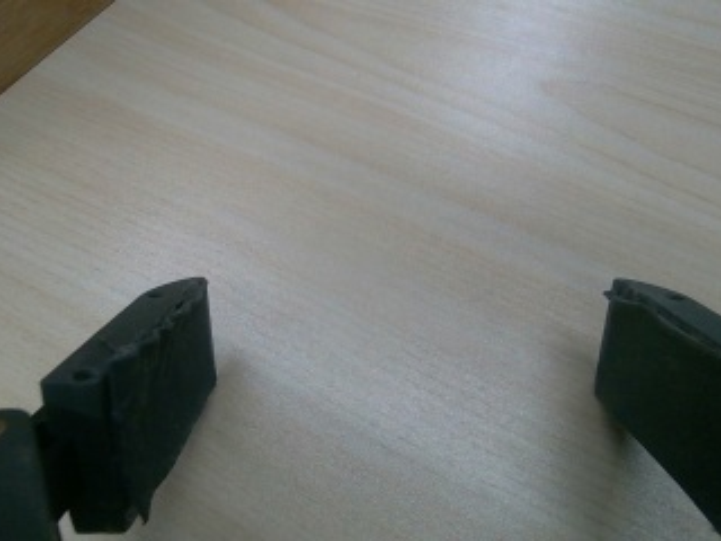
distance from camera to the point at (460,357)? Estimated at 11cm.
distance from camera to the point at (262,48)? Estimated at 16cm.
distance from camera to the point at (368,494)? Estimated at 9cm.
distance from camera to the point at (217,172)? Estimated at 13cm.
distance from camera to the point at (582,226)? Estimated at 12cm.
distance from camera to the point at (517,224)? Estimated at 12cm.
